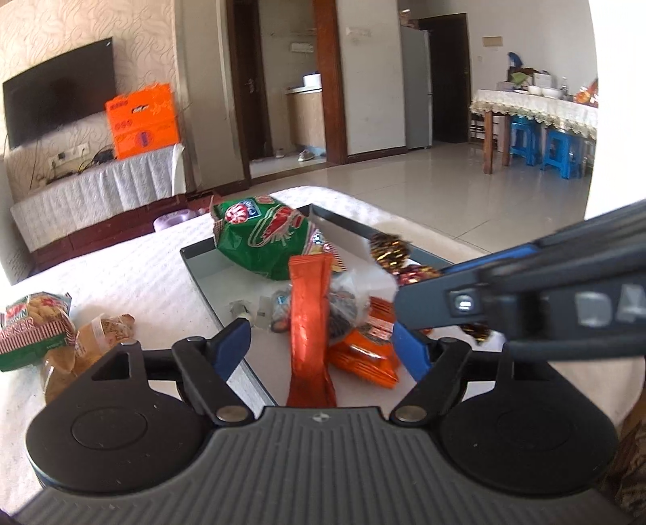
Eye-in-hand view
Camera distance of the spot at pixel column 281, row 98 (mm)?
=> 3442
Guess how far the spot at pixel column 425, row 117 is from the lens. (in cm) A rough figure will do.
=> 321
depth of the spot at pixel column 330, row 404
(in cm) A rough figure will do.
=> 16
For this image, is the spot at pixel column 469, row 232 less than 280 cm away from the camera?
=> yes
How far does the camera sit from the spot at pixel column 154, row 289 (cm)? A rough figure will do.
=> 30
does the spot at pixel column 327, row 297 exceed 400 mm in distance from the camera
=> no
